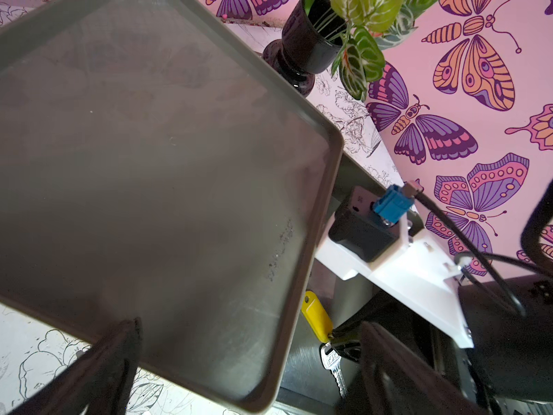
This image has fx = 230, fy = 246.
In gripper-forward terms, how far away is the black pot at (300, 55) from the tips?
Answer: approx. 0.337 meters
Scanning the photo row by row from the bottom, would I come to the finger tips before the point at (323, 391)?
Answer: no
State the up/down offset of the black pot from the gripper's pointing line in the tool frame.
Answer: 0.116 meters up
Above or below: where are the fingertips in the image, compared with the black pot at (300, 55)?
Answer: below
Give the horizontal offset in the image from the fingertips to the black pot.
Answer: 0.073 meters right
